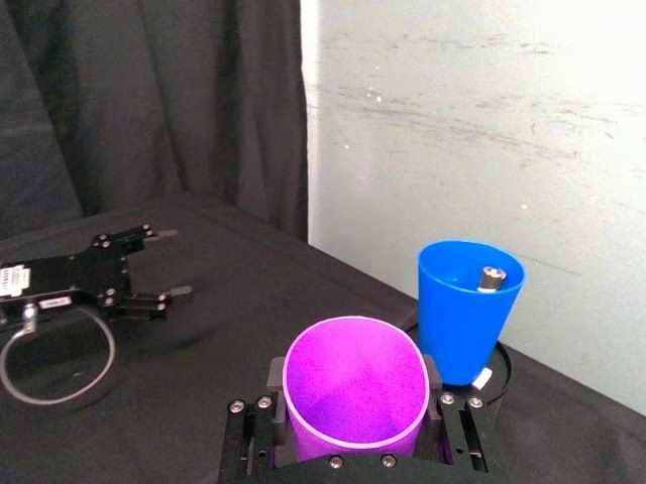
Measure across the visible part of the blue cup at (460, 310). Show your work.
Real span: about 5.3 cm
Edge pixels: (419, 292), (502, 329)
Span in pixels = sqrt((502 - 419)^2 + (329 - 292)^2) = 91 px
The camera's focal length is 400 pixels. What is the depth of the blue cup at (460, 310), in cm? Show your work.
Distance from the camera = focal length * real span / span in pixels = 400 * 5.3 / 91 = 23.3 cm
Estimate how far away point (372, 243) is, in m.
0.967
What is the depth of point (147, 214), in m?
0.766
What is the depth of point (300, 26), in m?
0.844
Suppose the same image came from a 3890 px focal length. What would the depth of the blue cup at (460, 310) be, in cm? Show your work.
Distance from the camera = focal length * real span / span in pixels = 3890 * 5.3 / 91 = 226.6 cm
